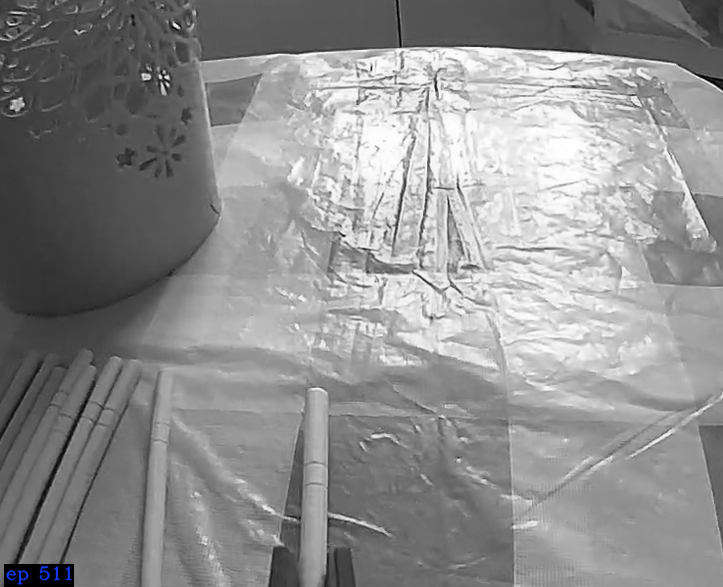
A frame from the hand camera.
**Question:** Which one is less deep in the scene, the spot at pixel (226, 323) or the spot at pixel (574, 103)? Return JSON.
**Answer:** {"answer": "spot at pixel (226, 323)"}

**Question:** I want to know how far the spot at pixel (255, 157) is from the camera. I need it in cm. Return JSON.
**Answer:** {"answer_cm": 26.1}

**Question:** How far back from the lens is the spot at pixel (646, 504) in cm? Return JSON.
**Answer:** {"answer_cm": 13.0}

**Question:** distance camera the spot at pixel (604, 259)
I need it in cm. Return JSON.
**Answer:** {"answer_cm": 19.5}

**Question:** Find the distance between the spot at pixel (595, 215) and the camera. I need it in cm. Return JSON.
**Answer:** {"answer_cm": 21.4}

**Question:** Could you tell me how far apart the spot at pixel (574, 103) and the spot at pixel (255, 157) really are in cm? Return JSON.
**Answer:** {"answer_cm": 15.7}

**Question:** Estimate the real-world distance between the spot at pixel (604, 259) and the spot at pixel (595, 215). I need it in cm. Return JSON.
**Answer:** {"answer_cm": 2.6}

